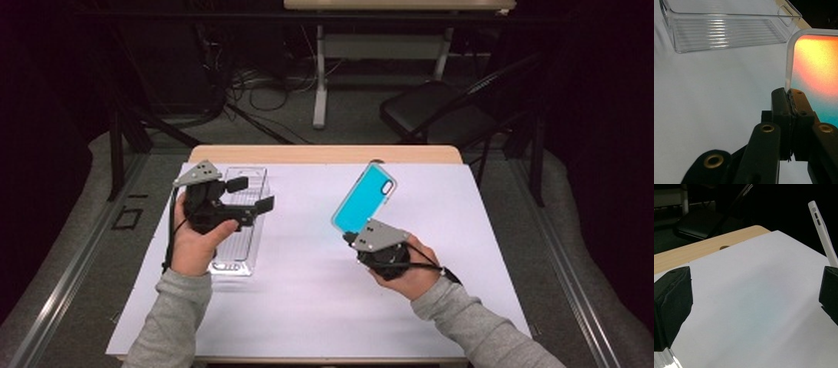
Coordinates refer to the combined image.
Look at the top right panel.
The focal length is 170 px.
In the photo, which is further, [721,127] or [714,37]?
[714,37]

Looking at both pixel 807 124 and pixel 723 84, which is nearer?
pixel 807 124

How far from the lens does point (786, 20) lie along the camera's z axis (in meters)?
0.39

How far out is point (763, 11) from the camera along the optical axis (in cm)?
46.1

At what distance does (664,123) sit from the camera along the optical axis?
0.727 feet

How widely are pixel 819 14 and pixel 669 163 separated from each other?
5.451 feet

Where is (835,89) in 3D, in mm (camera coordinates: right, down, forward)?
(51, -2, 88)

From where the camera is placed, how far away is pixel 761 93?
287 millimetres

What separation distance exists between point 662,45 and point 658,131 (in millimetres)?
152

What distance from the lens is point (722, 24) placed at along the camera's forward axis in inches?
14.56

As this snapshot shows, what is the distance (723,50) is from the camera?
1.073ft

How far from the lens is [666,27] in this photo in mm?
324

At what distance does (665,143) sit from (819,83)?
0.19m

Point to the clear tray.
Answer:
[724, 26]

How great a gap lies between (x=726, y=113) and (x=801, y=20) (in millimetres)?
452

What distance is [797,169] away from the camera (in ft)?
0.72

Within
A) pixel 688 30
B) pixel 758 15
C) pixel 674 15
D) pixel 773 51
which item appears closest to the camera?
pixel 674 15

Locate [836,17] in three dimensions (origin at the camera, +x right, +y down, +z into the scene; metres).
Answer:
(0.903, -0.750, 1.537)
